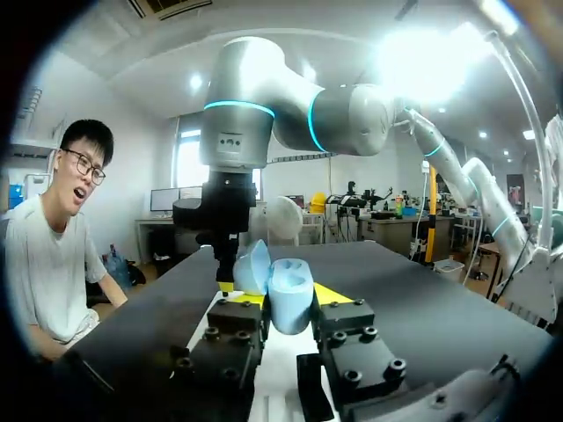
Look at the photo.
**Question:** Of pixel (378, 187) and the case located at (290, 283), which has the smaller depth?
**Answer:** the case located at (290, 283)

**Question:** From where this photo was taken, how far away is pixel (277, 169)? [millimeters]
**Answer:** 2763 mm

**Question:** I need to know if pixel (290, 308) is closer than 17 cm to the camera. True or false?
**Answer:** true

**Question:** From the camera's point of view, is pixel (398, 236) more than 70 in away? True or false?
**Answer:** false

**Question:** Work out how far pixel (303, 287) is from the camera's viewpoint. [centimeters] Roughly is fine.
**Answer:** 10 cm

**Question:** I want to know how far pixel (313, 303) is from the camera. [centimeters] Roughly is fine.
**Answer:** 10 cm

